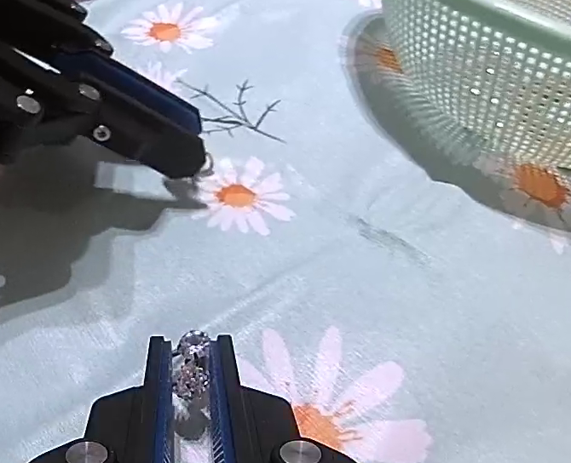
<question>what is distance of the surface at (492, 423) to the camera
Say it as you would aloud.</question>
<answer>Fourteen centimetres</answer>
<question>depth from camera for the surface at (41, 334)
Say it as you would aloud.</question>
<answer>Fifteen centimetres</answer>
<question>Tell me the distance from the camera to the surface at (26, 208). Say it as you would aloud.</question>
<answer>Nineteen centimetres</answer>
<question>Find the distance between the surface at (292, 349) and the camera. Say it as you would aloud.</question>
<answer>Fifteen centimetres</answer>
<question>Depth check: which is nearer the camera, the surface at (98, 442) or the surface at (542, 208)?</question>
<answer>The surface at (98, 442)</answer>
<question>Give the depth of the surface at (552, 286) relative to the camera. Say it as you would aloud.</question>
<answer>Eighteen centimetres</answer>
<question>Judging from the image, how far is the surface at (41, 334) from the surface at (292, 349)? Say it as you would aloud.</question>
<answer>Eight centimetres</answer>
